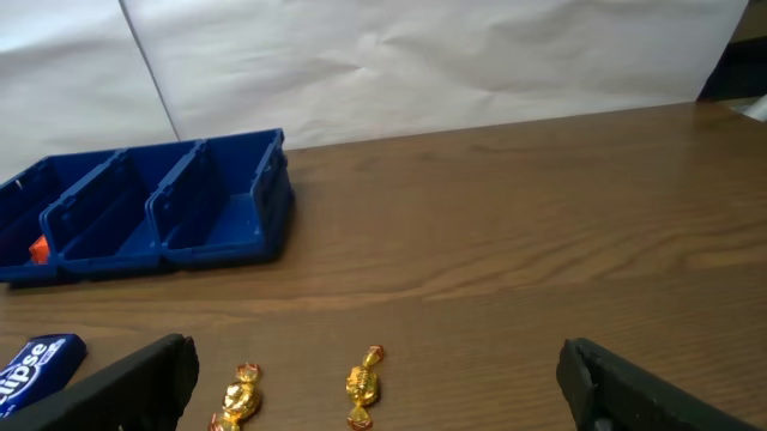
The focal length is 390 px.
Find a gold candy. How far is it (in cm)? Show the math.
Pixel: (363, 390)
Opposite edges: (347, 386), (379, 389)
Apparent size = √((379 - 347)² + (389 - 386)²) = 32 px
Physical size ≈ 2.1 cm
Distance = focal length · physical size / apparent size = 390 · 2.1 / 32 = 25.6 cm
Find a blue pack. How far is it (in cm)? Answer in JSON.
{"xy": [36, 376], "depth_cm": 27.2}
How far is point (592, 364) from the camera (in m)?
0.084
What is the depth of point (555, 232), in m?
0.379
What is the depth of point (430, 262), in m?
0.363
